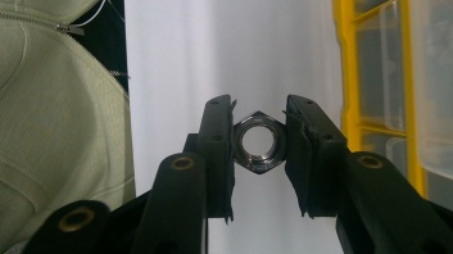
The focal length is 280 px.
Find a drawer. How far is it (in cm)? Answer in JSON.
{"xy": [379, 30], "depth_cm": 27.9}
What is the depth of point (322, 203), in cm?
8.2
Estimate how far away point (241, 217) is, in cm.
33.3
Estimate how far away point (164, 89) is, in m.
0.32
